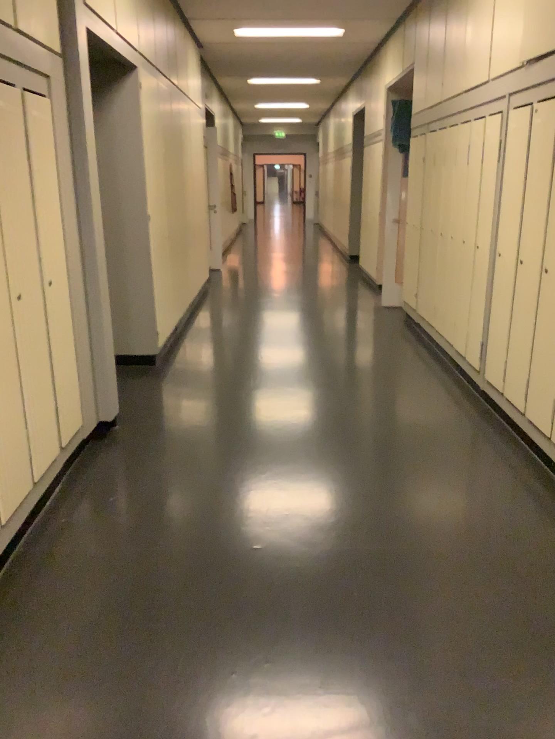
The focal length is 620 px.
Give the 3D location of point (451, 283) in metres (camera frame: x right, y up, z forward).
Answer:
(1.33, 0.60, 4.69)

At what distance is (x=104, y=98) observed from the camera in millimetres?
4223

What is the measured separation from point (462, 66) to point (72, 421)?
11.2ft

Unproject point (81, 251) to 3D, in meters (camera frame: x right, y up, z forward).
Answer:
(-0.96, 0.54, 3.04)

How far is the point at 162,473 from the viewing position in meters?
3.08

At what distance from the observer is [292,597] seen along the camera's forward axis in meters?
2.17

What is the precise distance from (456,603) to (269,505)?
3.10ft

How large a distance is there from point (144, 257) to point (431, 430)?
7.81 feet

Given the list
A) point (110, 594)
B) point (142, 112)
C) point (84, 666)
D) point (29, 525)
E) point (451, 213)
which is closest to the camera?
point (84, 666)

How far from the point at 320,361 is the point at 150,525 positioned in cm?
255

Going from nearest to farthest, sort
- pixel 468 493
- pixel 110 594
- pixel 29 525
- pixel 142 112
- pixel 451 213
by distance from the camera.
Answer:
pixel 110 594, pixel 29 525, pixel 468 493, pixel 142 112, pixel 451 213

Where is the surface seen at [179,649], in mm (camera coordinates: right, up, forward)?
(-303, -900, 1924)

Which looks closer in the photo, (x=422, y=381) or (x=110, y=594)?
(x=110, y=594)

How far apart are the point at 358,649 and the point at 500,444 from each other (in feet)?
5.91

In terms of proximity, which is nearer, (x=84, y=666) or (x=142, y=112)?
(x=84, y=666)

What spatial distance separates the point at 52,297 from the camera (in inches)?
107

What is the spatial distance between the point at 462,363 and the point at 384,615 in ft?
9.14

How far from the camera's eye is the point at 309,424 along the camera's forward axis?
368cm

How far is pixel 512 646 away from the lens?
6.33 ft

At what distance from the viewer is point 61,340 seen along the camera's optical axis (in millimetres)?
2816

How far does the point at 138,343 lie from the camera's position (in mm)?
4719

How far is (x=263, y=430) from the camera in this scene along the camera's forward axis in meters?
3.60
